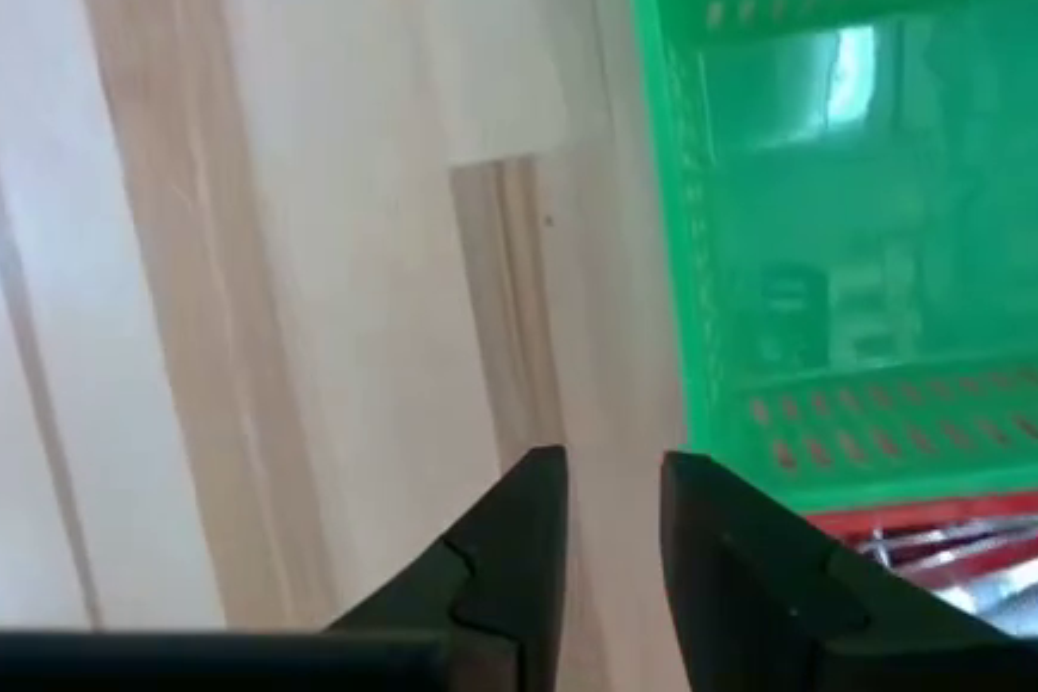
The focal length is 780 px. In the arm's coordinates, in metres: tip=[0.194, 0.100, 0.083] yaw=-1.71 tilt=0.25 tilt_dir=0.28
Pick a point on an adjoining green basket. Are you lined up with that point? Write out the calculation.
Adjoining green basket: at (977, 91)
Where the gripper would land: (617, 365)
Gap right in the picture ≈ 0.085 m
Gap up in the picture ≈ 0.069 m
Picture right, in the arm's axes = (cos(yaw), sin(yaw)) = (cos(-1.71), sin(-1.71)) = (-0.139, -0.990)
Picture up, in the arm's axes = (-sin(yaw), cos(yaw)) = (0.990, -0.139)
Move = gap right × picture right + gap up × picture up = 0.085 × (-0.139, -0.990) + 0.069 × (0.990, -0.139) = (0.056, -0.094) m
Target = tip + move = (0.194, 0.100) + (0.056, -0.094) = (0.250, 0.006) m
Length of the move = √(0.056² + (-0.094)²) = 0.109 m
Lined up (within 0.02 m)? 0.109 ≥ 0.02, so no
